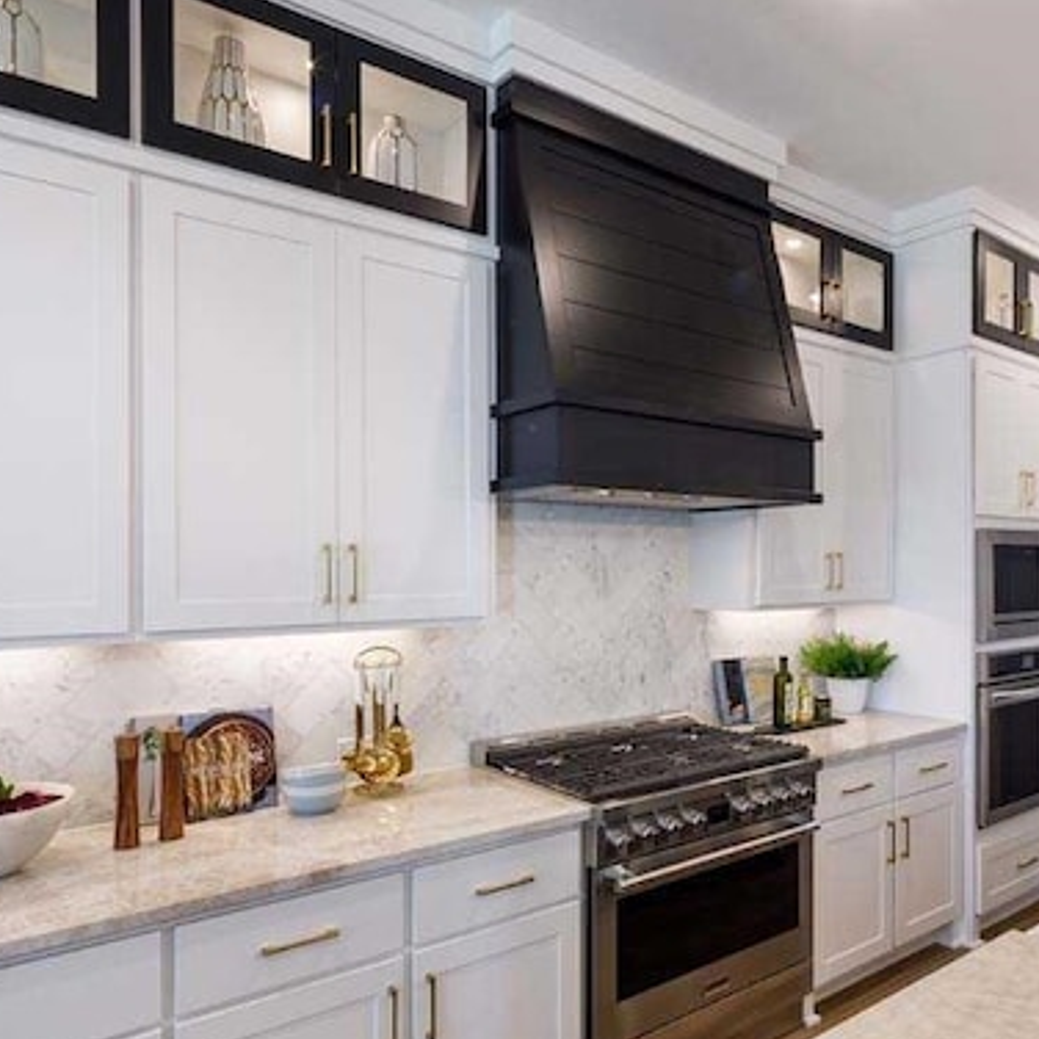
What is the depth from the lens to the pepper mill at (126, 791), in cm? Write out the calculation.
Opposite edges: (127, 731), (126, 850)
True span across the line of sight ≈ 26.4 cm
Span in pixels = √((127 − 126)² + (850 − 731)²) = 119 px
Focal length ≈ 910 px
Depth = focal length × true span / span in pixels = 910 × 26.4 / 119 = 201.9 cm
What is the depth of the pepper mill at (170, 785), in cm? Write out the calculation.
Opposite edges: (175, 728), (171, 841)
True span across the line of sight ≈ 25.5 cm
Span in pixels = √((175 − 171)² + (841 − 728)²) = 113 px
Depth = focal length × true span / span in pixels = 910 × 25.5 / 113 = 205.4 cm
